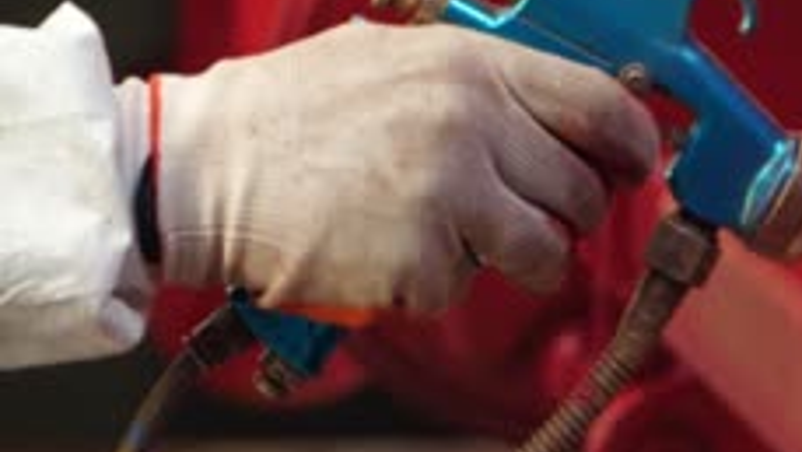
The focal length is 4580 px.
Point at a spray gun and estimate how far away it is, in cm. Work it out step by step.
Pixel: (635, 54)
Opposite edges: (229, 299), (733, 82)
Size in the image = √((733 − 229)² + (299 − 82)²) = 549 px
Real size ≈ 18.7 cm
Distance = focal length × real size / size in the image = 4580 × 18.7 / 549 = 156.0 cm
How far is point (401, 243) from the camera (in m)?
1.497
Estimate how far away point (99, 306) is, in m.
1.490
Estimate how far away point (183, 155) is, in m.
1.527
